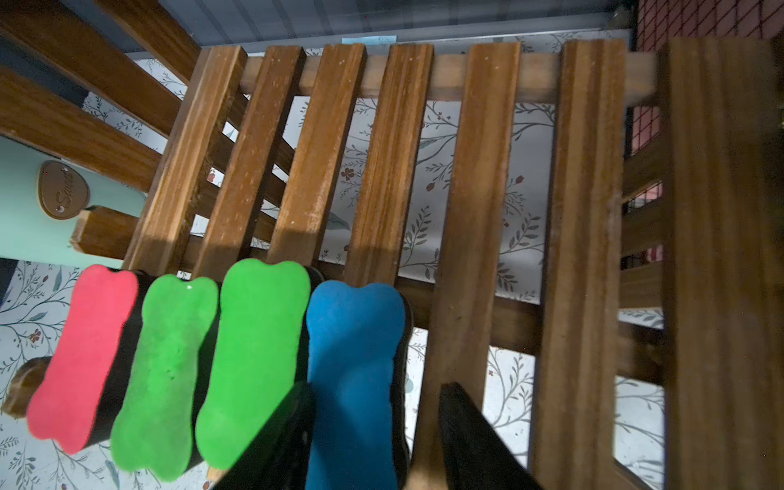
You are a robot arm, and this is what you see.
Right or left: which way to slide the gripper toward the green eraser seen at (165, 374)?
left
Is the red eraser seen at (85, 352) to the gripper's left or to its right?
left
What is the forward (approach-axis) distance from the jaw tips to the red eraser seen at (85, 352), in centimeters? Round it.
2 centimeters
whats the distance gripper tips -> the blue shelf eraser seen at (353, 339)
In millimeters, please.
20 millimeters
